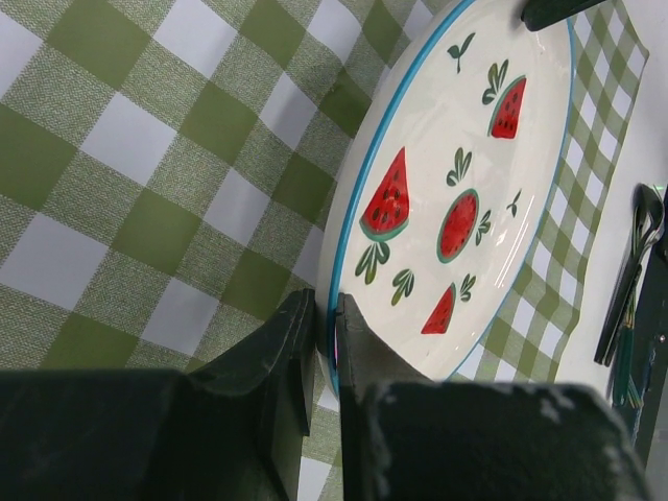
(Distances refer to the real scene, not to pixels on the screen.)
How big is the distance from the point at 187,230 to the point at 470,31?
0.13 m

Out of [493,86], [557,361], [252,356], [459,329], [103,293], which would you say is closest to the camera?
[252,356]

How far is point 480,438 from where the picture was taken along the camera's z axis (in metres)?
0.03

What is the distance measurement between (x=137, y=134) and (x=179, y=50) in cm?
3.6

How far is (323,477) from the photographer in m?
0.21

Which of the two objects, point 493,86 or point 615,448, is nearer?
point 615,448

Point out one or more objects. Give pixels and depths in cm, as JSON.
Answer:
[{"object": "cutlery", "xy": [627, 294], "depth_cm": 41.5}, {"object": "plate", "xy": [449, 199], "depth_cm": 18.8}]

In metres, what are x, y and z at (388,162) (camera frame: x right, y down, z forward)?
(0.018, -0.033, 0.144)

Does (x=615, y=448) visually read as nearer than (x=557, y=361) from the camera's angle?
Yes

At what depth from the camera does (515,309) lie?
305 millimetres

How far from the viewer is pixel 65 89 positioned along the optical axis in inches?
5.24

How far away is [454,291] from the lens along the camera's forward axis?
0.766ft

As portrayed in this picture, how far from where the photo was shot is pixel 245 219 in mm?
174

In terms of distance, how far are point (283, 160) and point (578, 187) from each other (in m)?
0.29

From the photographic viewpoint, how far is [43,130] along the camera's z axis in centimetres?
13.0

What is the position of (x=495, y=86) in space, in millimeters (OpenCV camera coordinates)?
(69, -74, 179)

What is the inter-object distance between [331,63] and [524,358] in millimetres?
259

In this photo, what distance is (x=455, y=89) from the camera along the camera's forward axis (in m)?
0.16
